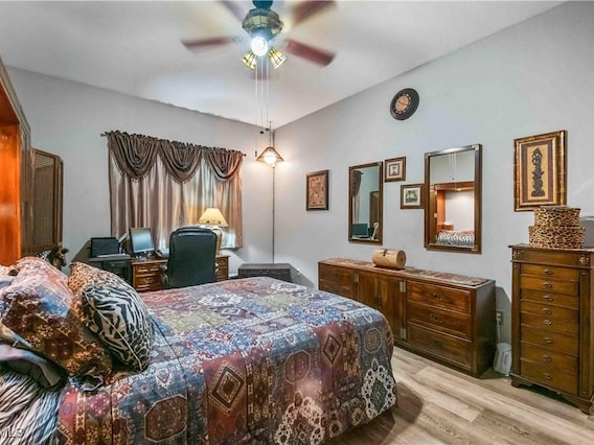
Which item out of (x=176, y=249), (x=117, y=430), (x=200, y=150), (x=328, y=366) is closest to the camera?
(x=117, y=430)

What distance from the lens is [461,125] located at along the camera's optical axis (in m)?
3.04

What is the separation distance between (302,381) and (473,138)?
2.76m

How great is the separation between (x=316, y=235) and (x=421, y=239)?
1.71 meters

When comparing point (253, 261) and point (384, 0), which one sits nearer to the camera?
point (384, 0)

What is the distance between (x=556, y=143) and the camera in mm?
2476

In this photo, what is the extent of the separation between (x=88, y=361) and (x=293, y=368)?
0.92 m

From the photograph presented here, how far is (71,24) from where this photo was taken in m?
2.42

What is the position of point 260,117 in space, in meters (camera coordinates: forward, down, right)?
(4.87, -1.75, -0.61)

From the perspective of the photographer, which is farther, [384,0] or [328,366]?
[384,0]

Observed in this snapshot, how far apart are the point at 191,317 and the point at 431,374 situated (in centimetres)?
210

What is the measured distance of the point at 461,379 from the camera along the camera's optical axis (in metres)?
2.52

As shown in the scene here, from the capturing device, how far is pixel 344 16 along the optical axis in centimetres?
239

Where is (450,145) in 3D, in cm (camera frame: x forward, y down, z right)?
(312, -80, 158)

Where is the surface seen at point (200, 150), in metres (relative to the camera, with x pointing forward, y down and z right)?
(4.52, -1.12, -1.52)

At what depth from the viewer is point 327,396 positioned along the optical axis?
1.67 meters

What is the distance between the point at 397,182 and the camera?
3.57 m

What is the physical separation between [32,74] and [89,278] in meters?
3.34

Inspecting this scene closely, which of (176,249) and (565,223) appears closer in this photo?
(565,223)

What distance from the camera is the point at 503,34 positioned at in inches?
108

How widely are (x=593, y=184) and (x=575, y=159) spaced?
0.23 meters

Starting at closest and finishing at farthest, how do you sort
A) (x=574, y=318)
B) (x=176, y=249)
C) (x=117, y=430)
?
(x=117, y=430) < (x=574, y=318) < (x=176, y=249)

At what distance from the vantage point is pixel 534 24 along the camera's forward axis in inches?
101
